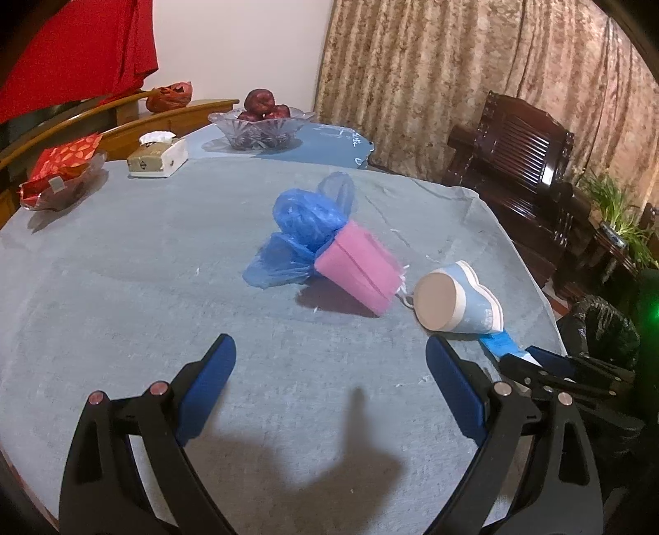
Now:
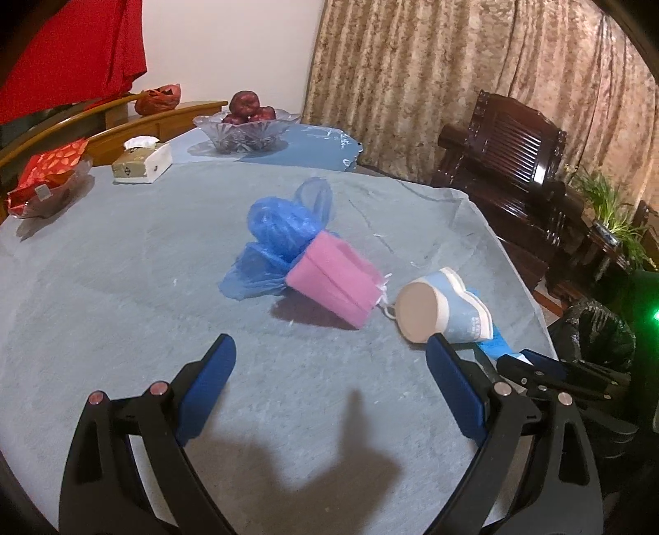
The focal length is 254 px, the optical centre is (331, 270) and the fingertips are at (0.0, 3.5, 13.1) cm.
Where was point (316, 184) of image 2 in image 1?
[339, 178]
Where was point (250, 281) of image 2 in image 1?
[275, 270]
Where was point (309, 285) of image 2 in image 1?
[337, 272]
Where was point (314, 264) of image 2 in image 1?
[343, 251]
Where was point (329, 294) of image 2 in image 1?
[355, 281]
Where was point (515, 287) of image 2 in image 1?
[525, 282]
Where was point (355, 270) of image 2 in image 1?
[379, 259]
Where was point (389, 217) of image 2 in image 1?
[404, 214]
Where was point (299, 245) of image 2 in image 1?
[325, 235]
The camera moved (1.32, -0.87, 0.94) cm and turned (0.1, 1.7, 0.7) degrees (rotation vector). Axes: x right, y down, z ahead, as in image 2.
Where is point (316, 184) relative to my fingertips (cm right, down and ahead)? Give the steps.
In image 1: (339, 178)
Lens distortion: too large to triangulate
Estimated depth ≈ 22.2 cm
Right of the camera ≈ -1.4 cm
Down from the camera ≈ -7.8 cm
Offset = (right, down, depth) - fingertips = (-1.4, -7.8, 22.2) - (0.0, 3.5, 13.1) = (-1.4, -11.3, 9.1) cm
Between the fingers? no
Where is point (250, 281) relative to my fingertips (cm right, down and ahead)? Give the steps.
In image 1: (275, 270)
Lens distortion: too large to triangulate
Estimated depth ≈ 21.5 cm
Right of the camera ≈ -7.1 cm
Down from the camera ≈ 1.0 cm
Offset = (right, down, depth) - fingertips = (-7.1, 1.0, 21.5) - (0.0, 3.5, 13.1) = (-7.1, -2.5, 8.4) cm
Between the fingers? no
